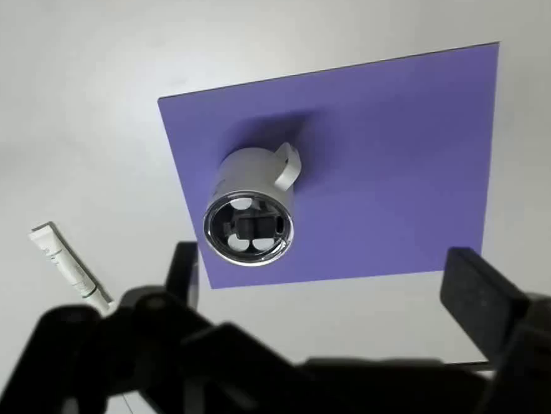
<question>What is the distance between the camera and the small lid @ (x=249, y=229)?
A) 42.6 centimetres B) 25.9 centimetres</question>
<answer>A)</answer>
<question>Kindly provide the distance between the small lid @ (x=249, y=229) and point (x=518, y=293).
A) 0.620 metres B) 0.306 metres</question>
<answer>B)</answer>
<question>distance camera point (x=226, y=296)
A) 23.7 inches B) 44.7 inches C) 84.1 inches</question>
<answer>A)</answer>
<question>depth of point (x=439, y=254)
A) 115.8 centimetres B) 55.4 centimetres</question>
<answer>B)</answer>
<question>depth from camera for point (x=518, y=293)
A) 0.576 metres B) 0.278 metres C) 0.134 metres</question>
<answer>C)</answer>
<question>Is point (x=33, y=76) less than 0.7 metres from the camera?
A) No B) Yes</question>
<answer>B)</answer>
